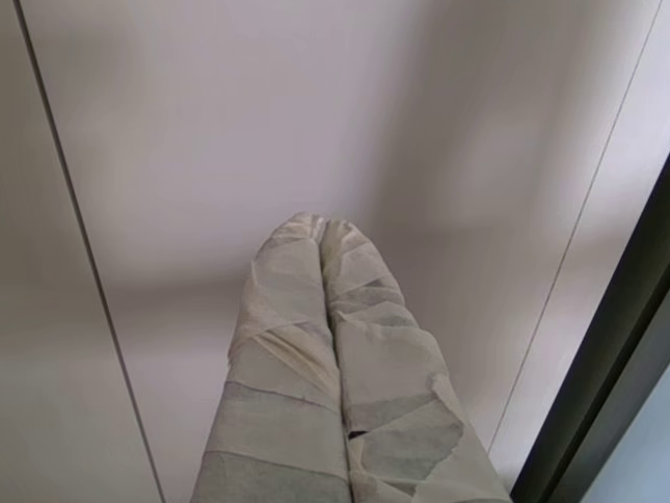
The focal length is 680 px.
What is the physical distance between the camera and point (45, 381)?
27.32 inches

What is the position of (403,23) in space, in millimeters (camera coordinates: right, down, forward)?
(46, -164, 509)

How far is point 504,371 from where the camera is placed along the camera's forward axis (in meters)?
0.877

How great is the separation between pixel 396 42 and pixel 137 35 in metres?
0.187

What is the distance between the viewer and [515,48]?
21.59 inches

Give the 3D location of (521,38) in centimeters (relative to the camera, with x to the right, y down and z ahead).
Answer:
(13.7, -16.0, 54.4)

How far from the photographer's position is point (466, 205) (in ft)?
2.151

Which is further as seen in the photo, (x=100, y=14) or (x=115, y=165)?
(x=115, y=165)

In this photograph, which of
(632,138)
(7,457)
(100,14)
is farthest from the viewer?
(7,457)

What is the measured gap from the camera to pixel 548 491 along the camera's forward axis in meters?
1.106

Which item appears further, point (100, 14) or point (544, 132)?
point (544, 132)

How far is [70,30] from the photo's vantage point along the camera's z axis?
447 mm

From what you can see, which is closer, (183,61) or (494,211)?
(183,61)

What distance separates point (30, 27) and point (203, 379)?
1.421ft

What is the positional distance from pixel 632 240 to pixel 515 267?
0.170 metres

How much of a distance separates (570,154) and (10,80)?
0.471 m

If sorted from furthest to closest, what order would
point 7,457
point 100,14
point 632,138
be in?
point 7,457, point 632,138, point 100,14

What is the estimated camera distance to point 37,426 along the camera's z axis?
749 mm

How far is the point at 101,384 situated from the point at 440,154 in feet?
1.402

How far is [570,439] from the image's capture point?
99.3 cm

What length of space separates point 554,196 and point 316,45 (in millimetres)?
295

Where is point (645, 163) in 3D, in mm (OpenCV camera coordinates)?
(283, -81, 677)

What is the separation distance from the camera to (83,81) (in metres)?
0.473
